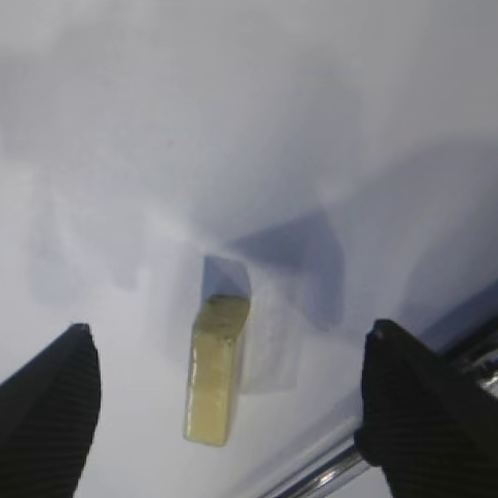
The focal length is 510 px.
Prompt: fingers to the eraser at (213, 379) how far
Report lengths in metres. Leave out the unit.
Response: 0.013

